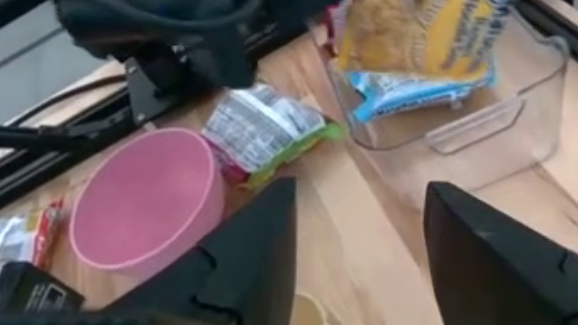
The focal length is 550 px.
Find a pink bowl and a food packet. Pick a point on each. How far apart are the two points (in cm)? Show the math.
Pink bowl: pixel (151, 200), depth: about 55.8 cm
Food packet: pixel (426, 16), depth: about 35.2 cm
Difference across the image: about 28.1 cm
Depth difference = 55.8 - 35.2 = 20.6 cm
Total distance = sqrt(difference across the image^2 + depth difference^2) = sqrt(28.1^2 + 20.6^2) = 34.8 cm
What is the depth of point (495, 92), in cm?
52.0
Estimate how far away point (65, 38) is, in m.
2.673
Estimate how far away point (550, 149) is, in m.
0.454
